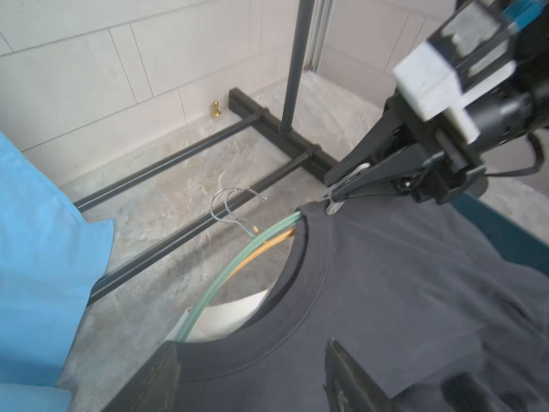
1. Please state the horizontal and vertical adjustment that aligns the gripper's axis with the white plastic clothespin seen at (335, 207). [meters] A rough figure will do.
It's 0.09 meters to the right and 0.02 meters down in the gripper's frame.
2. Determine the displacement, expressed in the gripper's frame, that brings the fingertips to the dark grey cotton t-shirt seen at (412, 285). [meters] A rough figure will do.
Using the gripper's own axes, the move from the fingertips to the dark grey cotton t-shirt seen at (412, 285) is 0.15 meters to the right, 0.06 meters down and 0.10 meters forward.
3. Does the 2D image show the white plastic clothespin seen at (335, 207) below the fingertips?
No.
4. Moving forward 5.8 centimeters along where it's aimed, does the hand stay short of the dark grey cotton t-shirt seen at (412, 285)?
Yes.
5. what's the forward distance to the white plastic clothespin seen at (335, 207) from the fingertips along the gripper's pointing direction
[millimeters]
172 millimeters forward.
